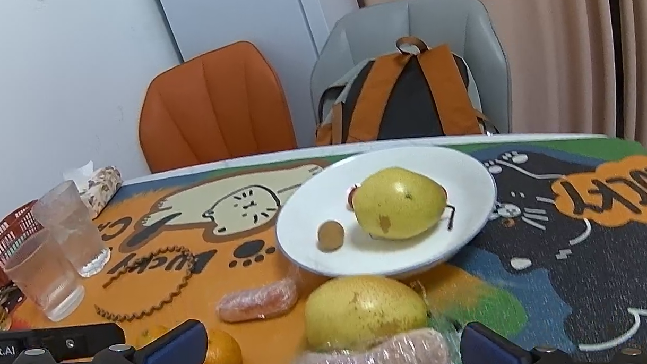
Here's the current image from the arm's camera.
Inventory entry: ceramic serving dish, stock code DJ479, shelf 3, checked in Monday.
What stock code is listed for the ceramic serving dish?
DJ479
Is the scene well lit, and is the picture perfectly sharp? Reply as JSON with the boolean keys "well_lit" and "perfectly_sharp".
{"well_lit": true, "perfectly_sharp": false}
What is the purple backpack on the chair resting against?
The backpack is orange, black and grey, not purple; it's against the grey chair's back.
Does a 0.9 inches opening suffice to grasp the table pear at pixel (366, 311) across its width? Reply YES or NO.
NO
What is the longest dimension of the table pear at pixel (366, 311)?
3.2 inches
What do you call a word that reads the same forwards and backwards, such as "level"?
A word that reads the same in both directions is called a palindrome.
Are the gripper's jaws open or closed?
Open
Checking: how far is the table pear at pixel (366, 311) from my camera right now?
9.3 inches
